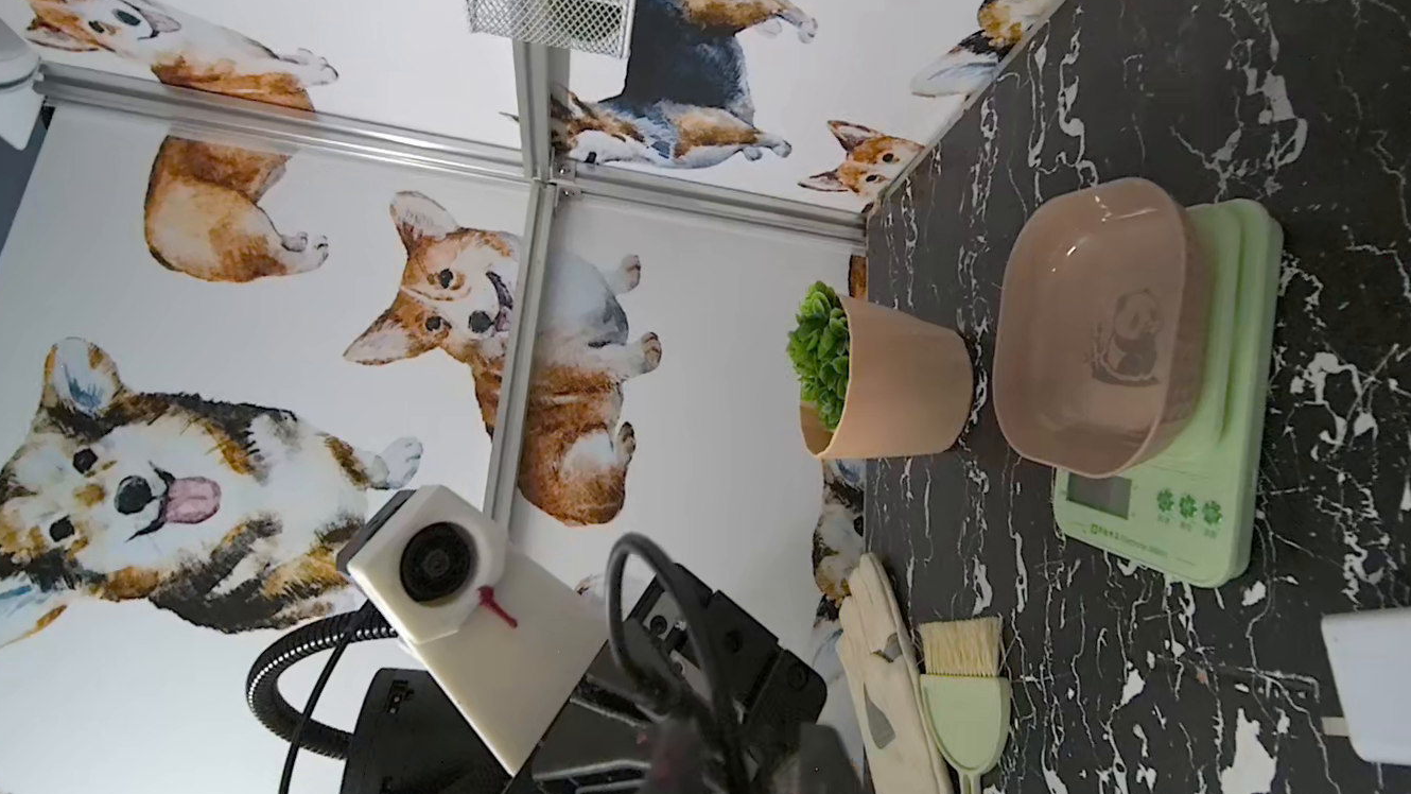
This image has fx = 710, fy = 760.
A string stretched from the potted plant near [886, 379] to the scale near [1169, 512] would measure 23.9 cm.
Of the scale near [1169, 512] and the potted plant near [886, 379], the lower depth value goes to the scale.
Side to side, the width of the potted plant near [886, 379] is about 16.0 cm.
